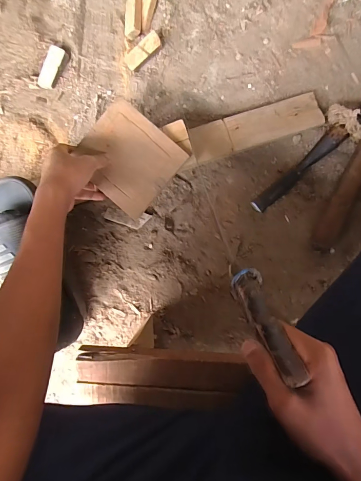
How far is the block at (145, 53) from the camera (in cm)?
55.2
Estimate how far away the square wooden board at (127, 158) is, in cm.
47.5
